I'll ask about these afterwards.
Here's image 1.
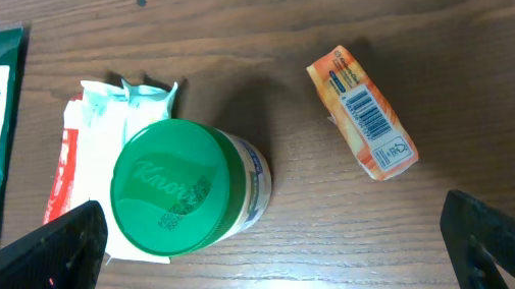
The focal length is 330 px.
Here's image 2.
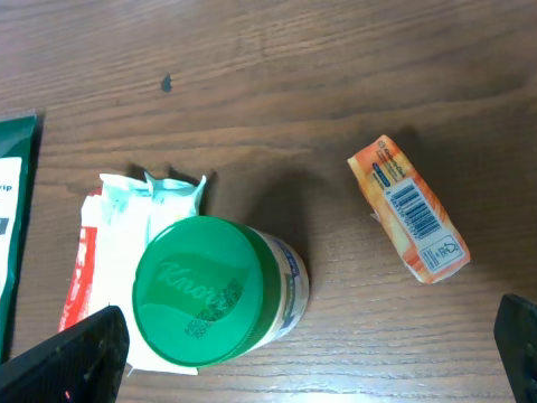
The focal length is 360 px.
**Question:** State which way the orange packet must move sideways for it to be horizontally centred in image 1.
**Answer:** left

